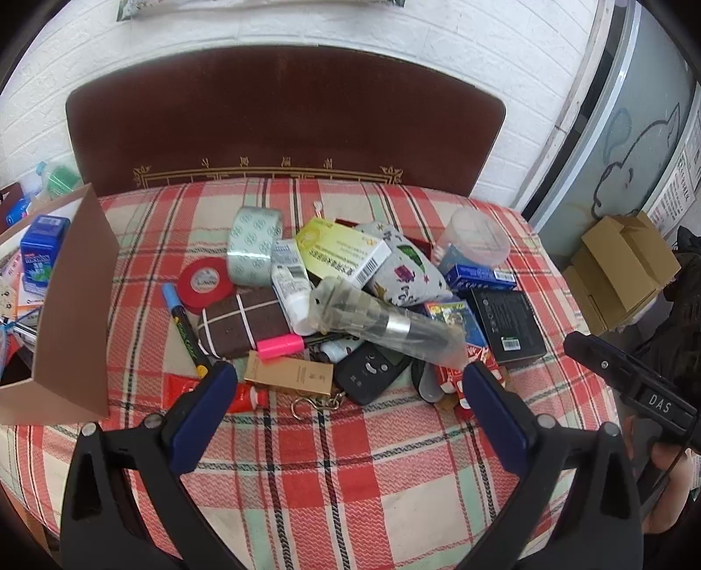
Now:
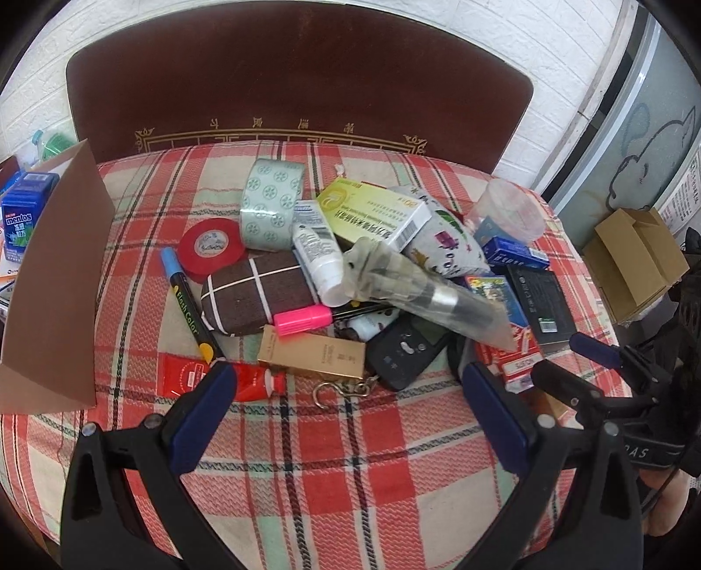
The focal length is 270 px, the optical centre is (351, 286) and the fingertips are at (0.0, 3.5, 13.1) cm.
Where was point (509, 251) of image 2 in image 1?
[471, 277]
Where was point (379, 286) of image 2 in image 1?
[339, 319]
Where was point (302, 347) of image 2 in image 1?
[280, 368]
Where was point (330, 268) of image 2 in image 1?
[300, 303]
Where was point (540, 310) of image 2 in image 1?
[502, 330]
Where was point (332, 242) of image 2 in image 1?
[304, 280]
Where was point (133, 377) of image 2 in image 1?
[142, 393]
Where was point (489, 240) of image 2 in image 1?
[452, 267]
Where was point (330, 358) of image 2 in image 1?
[303, 377]
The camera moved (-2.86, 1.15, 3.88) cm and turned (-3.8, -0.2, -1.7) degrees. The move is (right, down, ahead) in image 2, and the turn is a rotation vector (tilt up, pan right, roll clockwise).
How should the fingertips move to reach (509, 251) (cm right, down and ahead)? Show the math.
Same point in image 1: (471, 277)
Lens distortion: too large to triangulate
Depth ≈ 25.0 cm
Right of the camera ≈ 16.9 cm
Down from the camera ≈ -3.7 cm
Offset = (right, down, depth) − fingertips = (16.9, -3.7, 25.0) − (0.0, 3.5, 13.1) = (16.9, -7.2, 11.9) cm
Between the fingers? no
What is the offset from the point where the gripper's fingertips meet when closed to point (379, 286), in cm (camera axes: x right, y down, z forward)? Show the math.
Same point in image 1: (339, 319)
Lens distortion: small
Without the rotation = (339, 319) rotated by (3.8, 0.2, 1.7) degrees = (339, 301)
Parallax in x = 339 − 379 = -40 px
Pixels from centre = 339 − 351 = -12 px
Depth = (focal length × move right − pixels from centre × move ahead) / parallax = (270 × (-2.86) − (-12) × 3.88) / (-40) = (-772.2 − (-46.56)) / (-40) = -725.64 / (-40) = 18.1 cm
Right of the camera = (x − centre x) × depth / focal length = (379 − 351) × 18.1 / 270 = 1.9 cm
Down from the camera = (y − centre y) × depth / focal length = (286 − 286) × 18.1 / 270 = 0.0 cm
Offset = (right, down, depth) − fingertips = (1.9, 0.0, 18.1) − (0.0, 3.5, 13.1) = (1.9, -3.5, 5.0) cm
Between the fingers? no
